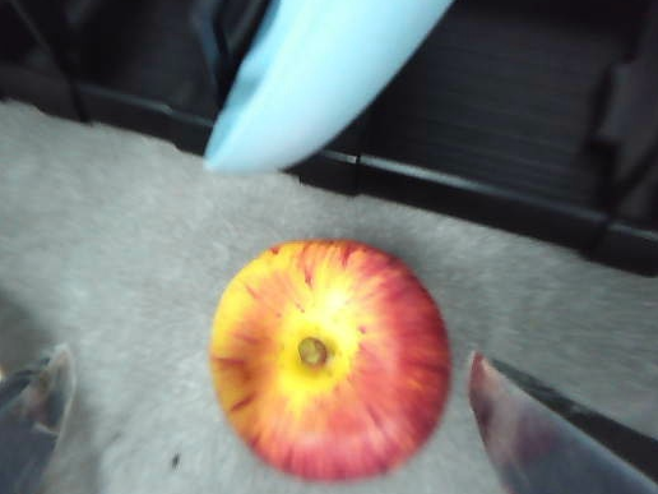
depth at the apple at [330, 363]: 0.149 m
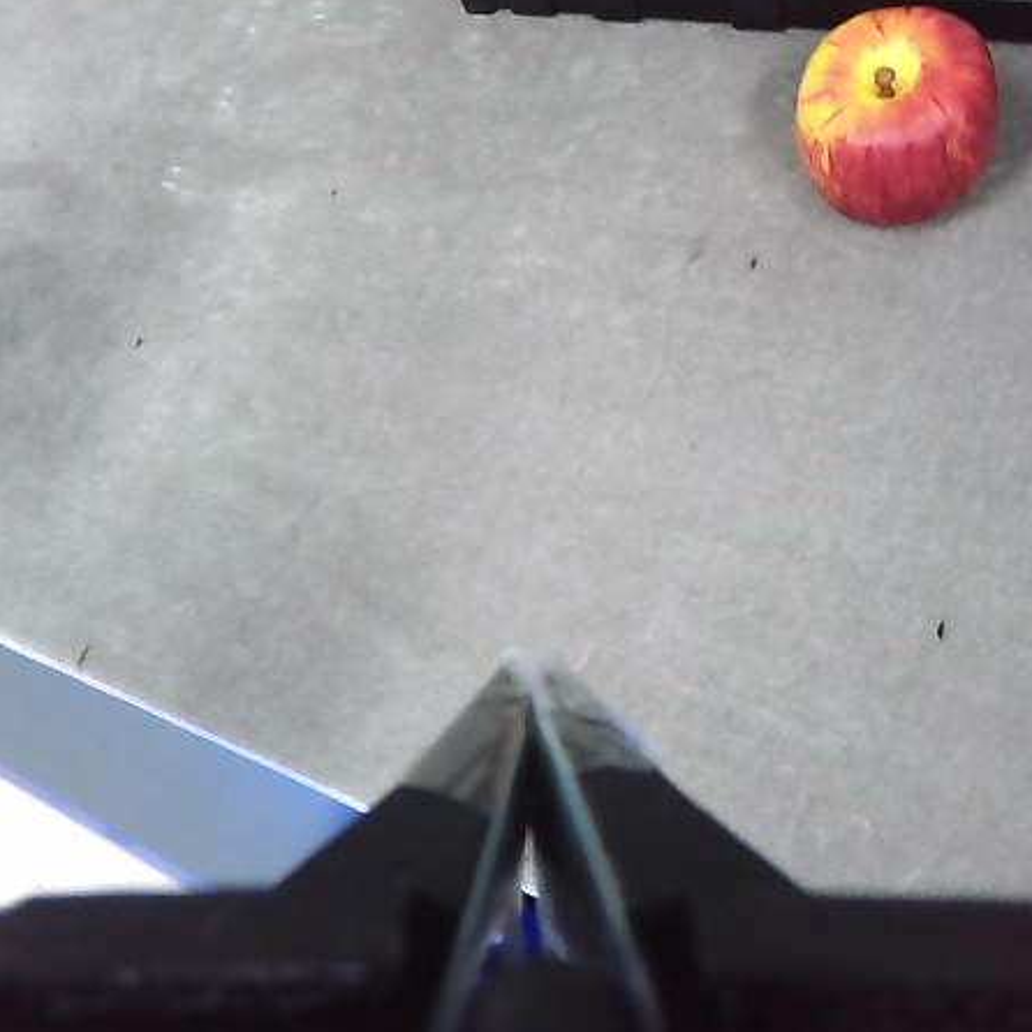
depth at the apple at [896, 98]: 0.360 m
